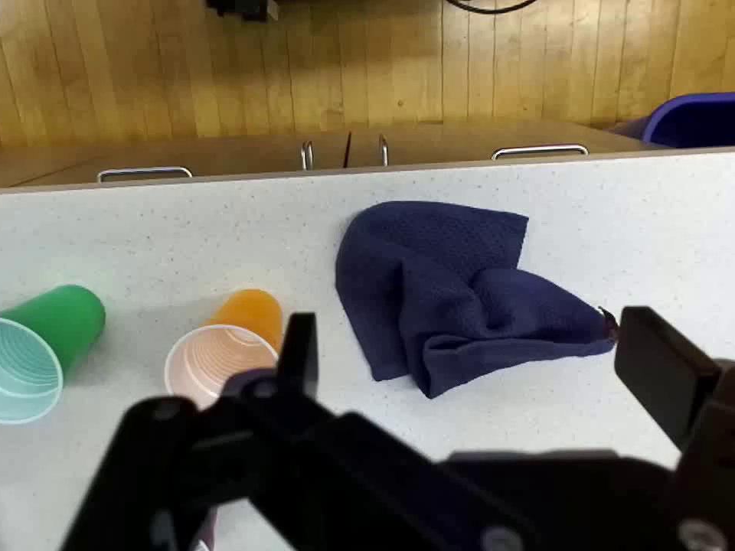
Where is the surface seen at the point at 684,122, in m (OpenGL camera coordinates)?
(0.605, 0.292, -1.081)

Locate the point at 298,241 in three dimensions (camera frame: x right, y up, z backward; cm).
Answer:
(-6.4, 3.1, -51.5)

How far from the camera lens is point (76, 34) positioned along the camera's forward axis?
3.992ft

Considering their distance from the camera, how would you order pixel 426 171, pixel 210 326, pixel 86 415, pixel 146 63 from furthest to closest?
pixel 146 63 > pixel 86 415 > pixel 426 171 > pixel 210 326

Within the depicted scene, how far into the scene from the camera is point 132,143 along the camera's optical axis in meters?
1.313

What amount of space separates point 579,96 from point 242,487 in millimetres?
1378

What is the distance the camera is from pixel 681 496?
0.076 metres

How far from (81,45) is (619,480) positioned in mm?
1422

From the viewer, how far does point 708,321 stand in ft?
1.789

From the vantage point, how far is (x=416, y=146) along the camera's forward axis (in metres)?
0.847

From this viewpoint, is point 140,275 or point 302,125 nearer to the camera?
point 140,275

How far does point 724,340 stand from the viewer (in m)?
0.553

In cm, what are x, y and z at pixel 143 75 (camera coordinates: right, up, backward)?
(-50.3, 45.0, -125.6)

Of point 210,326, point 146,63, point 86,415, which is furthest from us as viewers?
point 146,63

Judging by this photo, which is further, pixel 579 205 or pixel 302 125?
pixel 302 125

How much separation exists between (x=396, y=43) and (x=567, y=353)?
0.968 metres

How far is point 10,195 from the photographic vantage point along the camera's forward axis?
19.43 inches

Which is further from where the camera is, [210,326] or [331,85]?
[331,85]

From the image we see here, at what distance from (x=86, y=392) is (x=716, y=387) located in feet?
1.884

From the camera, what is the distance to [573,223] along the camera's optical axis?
1.676 ft

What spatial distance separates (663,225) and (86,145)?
1.245 metres

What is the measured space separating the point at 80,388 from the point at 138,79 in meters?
0.924

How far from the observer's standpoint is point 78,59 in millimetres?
1236
